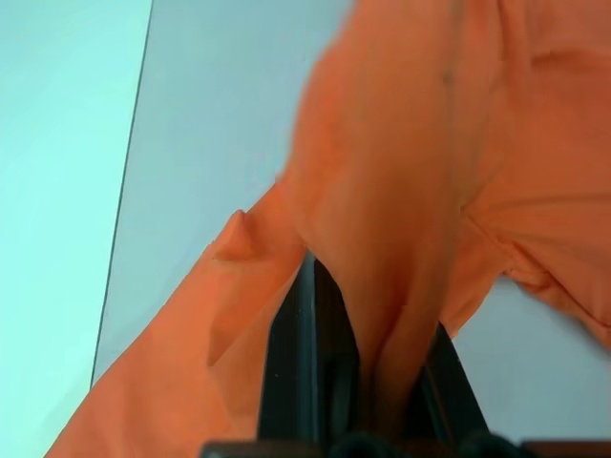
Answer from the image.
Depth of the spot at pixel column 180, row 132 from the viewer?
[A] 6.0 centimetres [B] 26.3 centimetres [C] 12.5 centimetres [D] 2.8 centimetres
[B] 26.3 centimetres
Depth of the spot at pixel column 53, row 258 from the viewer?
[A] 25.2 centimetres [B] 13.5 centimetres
[A] 25.2 centimetres
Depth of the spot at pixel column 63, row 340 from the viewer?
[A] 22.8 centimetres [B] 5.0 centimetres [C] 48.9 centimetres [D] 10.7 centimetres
[A] 22.8 centimetres
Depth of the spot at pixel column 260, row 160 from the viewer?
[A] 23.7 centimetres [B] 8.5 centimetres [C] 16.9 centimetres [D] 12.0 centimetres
[A] 23.7 centimetres
